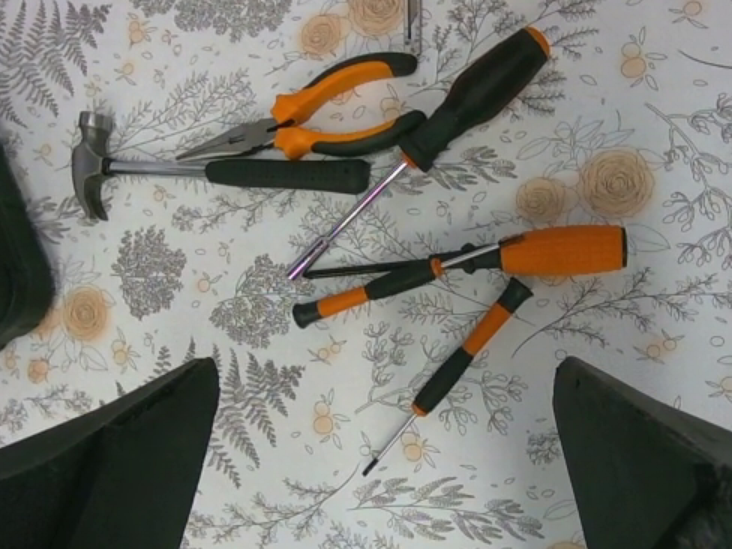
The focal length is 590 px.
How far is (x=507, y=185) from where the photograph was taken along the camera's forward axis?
0.335 metres

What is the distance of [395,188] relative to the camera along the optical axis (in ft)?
1.167

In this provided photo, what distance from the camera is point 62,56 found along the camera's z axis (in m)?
0.443

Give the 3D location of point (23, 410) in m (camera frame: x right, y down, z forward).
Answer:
(-0.249, 0.099, 0.428)

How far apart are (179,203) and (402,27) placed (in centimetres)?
18.4

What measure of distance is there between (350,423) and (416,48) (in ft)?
0.755

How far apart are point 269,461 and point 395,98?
0.780 ft

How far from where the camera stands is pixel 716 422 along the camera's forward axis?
0.960ft

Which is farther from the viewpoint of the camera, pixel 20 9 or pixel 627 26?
pixel 20 9

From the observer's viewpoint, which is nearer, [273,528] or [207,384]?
[207,384]

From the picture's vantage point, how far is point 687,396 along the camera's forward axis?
29.8 cm

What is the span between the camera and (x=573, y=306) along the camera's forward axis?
319mm

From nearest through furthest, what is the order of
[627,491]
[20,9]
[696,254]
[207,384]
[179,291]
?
[627,491] → [207,384] → [696,254] → [179,291] → [20,9]

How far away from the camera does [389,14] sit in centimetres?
36.7

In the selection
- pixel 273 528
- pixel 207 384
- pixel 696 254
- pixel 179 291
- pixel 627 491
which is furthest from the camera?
pixel 179 291

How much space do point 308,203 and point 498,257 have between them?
0.417 ft

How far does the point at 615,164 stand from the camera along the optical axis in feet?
1.045

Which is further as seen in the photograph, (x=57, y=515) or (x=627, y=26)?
(x=627, y=26)

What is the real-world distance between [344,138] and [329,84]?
3.7cm

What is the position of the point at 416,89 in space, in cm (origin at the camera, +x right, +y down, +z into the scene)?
(3.0, -11.1, 35.7)

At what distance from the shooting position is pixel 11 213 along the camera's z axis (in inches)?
16.14

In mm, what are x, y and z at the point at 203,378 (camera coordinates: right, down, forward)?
(-38, 25, 139)

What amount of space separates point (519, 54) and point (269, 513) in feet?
1.004
